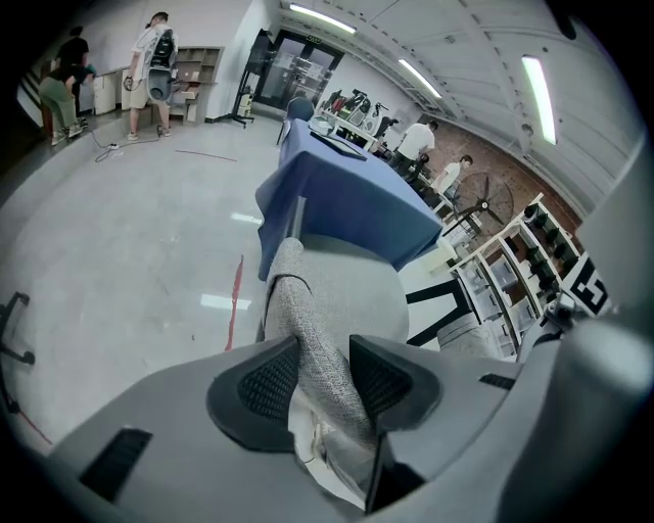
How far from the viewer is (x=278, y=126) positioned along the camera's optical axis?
2835mm

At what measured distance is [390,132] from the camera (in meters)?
3.71

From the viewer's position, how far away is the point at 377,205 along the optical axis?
0.40 metres

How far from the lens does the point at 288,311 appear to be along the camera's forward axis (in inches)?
4.30

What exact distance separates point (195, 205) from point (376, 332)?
1.19 metres

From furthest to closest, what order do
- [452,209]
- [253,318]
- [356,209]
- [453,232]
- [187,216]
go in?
[452,209], [453,232], [187,216], [253,318], [356,209]

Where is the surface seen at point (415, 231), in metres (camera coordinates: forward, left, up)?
(0.503, -0.330, 0.109)

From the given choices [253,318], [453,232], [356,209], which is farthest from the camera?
[453,232]

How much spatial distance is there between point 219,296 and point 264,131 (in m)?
3.08

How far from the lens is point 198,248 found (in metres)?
0.67

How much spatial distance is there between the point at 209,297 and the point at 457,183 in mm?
4348

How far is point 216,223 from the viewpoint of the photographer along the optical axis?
31.58 inches

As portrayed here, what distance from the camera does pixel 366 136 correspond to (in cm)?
157.4

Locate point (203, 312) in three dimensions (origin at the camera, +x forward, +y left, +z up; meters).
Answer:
(0.535, 0.505, -0.213)

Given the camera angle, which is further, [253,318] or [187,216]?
[187,216]

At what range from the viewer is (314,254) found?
40.9 cm

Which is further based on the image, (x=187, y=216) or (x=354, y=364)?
(x=187, y=216)

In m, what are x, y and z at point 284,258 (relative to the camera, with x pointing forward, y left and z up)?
(0.130, 0.034, 0.002)

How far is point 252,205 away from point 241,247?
40.4cm

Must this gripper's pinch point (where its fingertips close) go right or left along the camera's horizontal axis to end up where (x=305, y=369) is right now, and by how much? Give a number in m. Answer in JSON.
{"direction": "left", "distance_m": 0.022}

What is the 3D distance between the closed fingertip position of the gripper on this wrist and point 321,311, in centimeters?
22.4

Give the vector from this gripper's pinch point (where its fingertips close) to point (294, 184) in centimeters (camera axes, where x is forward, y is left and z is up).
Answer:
(19.9, 7.1, 22.1)

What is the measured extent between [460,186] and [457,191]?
0.15m

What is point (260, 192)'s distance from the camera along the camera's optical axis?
30.9 cm

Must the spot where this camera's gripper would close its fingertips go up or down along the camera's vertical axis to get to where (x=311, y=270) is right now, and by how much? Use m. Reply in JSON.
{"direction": "up", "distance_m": 0.032}

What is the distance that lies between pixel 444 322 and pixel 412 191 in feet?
1.88

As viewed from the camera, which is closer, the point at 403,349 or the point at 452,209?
the point at 403,349
